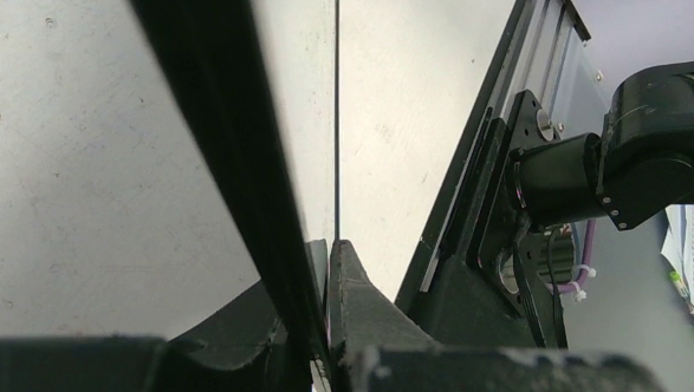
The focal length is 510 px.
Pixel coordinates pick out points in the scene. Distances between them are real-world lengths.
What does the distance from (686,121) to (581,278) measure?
0.638ft

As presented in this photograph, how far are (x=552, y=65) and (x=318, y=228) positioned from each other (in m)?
0.384

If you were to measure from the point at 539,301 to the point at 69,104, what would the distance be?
343mm

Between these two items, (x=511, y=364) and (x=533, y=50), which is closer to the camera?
(x=511, y=364)

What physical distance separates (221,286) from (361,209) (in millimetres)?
95

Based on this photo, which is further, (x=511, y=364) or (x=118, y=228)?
(x=118, y=228)

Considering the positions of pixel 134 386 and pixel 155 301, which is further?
pixel 155 301

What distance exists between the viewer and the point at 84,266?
0.583ft

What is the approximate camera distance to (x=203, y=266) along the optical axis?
0.686ft

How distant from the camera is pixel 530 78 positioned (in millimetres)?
477

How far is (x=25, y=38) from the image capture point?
179mm

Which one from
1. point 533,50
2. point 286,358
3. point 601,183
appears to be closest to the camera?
point 286,358

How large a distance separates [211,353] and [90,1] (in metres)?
0.184

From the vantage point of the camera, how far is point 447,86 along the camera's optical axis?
0.373 meters

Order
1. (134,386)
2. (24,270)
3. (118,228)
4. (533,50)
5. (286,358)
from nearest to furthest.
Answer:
(134,386)
(286,358)
(24,270)
(118,228)
(533,50)

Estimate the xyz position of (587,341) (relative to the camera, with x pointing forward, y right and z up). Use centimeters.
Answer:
(43.9, 20.5, -12.5)

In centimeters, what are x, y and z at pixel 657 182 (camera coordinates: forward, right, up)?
(30.9, 18.8, 0.8)

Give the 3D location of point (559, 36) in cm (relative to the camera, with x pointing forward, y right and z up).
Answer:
(55.6, 23.2, 17.5)

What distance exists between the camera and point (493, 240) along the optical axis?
0.362 meters

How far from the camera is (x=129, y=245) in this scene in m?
0.190

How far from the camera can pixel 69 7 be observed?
192 mm

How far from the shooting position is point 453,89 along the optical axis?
37.7 centimetres

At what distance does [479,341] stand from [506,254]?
72 mm
